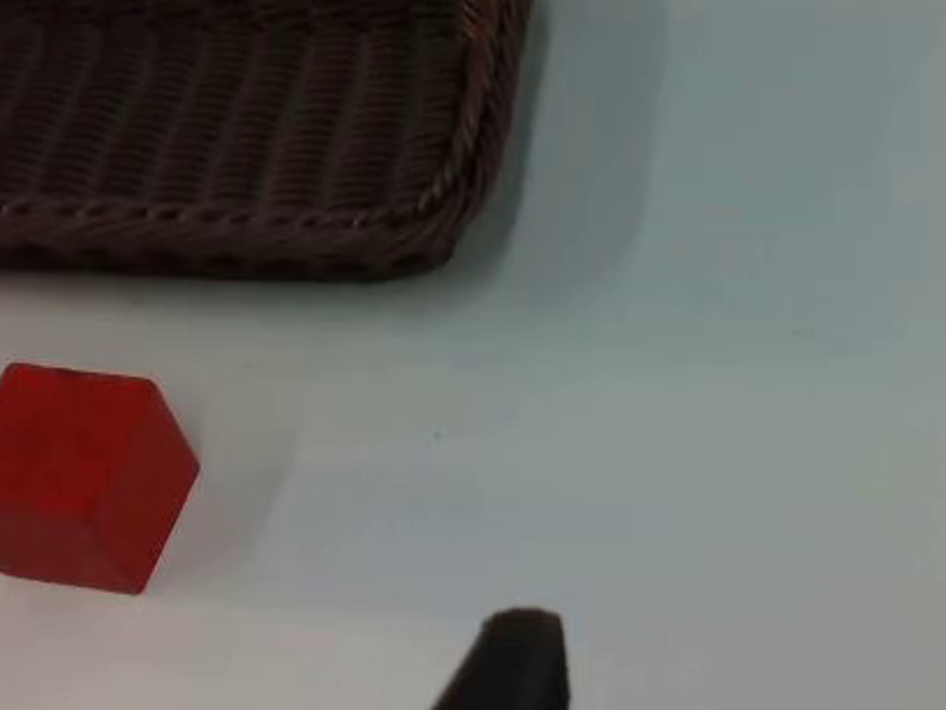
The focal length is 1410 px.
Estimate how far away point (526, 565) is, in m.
0.438
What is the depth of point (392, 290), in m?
0.513
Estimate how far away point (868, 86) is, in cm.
56.8
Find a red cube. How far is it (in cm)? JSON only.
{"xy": [65, 477], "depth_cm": 41.0}
